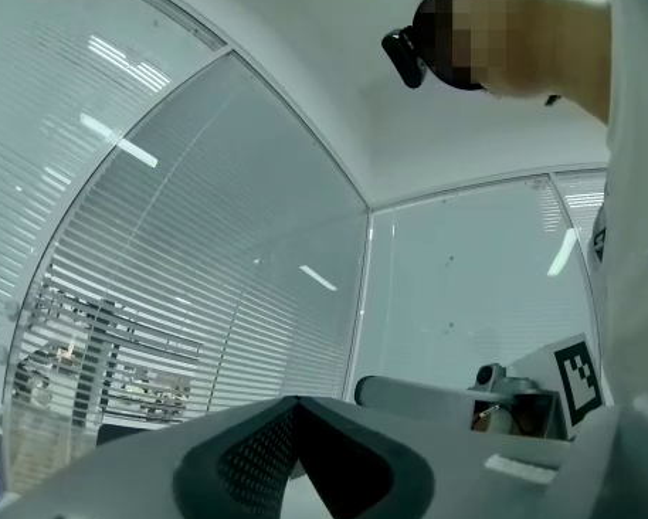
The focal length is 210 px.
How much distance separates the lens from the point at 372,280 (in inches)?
52.40

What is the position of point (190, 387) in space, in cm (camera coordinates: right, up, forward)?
(-35.5, -34.0, 44.1)

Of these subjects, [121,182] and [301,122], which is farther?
[301,122]

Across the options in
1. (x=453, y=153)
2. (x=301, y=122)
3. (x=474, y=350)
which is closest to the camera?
(x=474, y=350)

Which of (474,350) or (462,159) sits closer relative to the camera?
(474,350)

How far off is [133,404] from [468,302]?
1.333m

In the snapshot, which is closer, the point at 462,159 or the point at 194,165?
the point at 194,165

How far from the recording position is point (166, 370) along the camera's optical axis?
0.405 m

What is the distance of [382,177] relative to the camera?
175.3cm

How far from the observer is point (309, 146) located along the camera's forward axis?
3.667 feet

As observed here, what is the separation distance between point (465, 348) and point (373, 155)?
1772 millimetres

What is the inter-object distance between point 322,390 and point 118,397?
2.702 ft

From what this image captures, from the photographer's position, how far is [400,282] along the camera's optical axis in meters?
1.217

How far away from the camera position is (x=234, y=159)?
70.7 centimetres

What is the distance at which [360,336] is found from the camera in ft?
3.864

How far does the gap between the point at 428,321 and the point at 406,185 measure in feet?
3.398

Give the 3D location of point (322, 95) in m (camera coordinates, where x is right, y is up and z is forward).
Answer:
(0.018, 1.174, 1.379)

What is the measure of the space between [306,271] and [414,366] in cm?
70.2

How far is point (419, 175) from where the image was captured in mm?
1559

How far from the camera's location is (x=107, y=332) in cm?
31.8

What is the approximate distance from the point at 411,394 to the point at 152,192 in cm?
67.5

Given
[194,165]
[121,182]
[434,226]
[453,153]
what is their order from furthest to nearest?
[453,153], [434,226], [194,165], [121,182]

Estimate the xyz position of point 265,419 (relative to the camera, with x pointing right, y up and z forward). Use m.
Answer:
(-0.023, -0.066, 0.072)
